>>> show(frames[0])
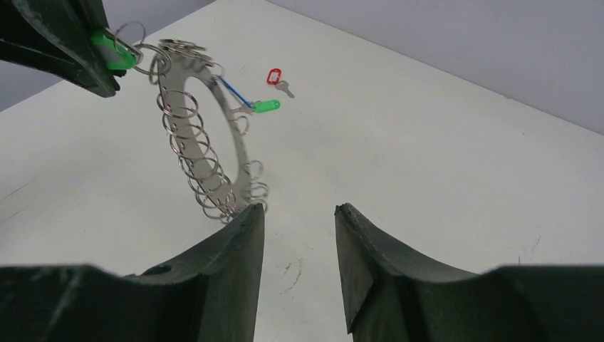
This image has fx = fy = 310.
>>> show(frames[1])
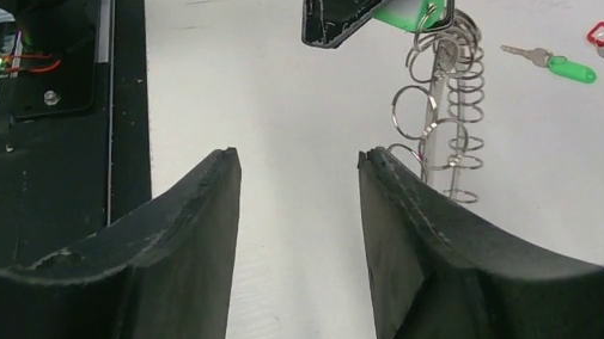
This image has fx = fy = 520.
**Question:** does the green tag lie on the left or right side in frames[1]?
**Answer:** right

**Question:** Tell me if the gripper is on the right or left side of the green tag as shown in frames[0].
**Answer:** right

